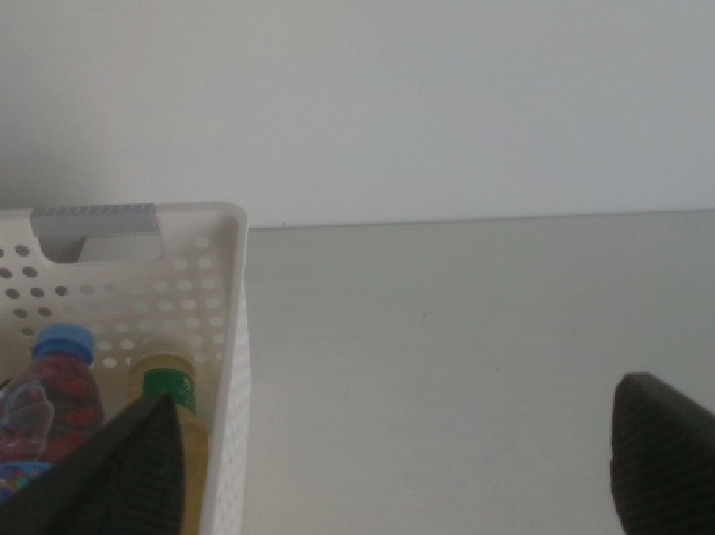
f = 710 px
Distance from the claw tips to the blue cap is estimated at 36.9 cm.
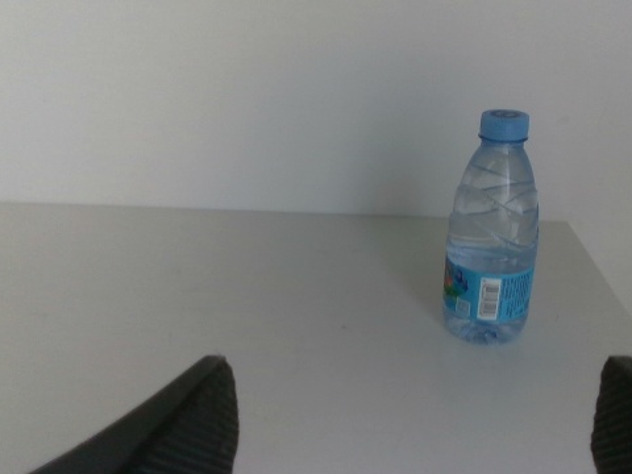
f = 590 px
Distance from the claw tips to the blue cap is estimated at 29.4 cm.
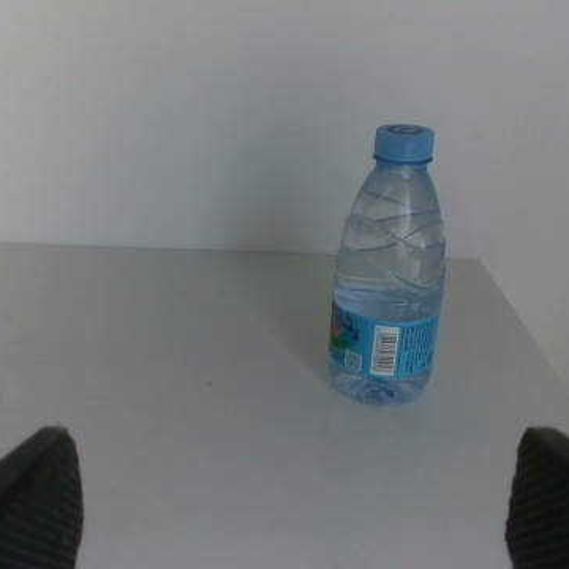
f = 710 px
Distance from the claw tips to the bottle near (391, 258) is estimated at 29.7 cm.
